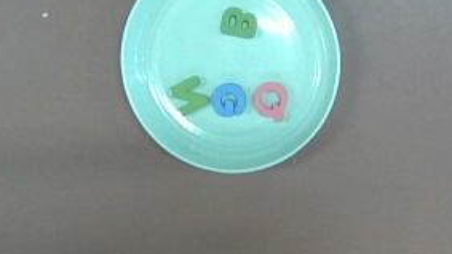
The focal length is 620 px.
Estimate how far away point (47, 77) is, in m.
0.589
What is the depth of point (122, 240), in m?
0.624
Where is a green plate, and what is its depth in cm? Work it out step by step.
Location: (229, 48)
Endpoints: (122, 61), (339, 61)
Span in pixels = 339 - 122 = 217 px
Actual span ≈ 19.8 cm
Depth = focal length × actual span / span in pixels = 620 × 19.8 / 217 = 56.6 cm
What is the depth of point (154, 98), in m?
0.582
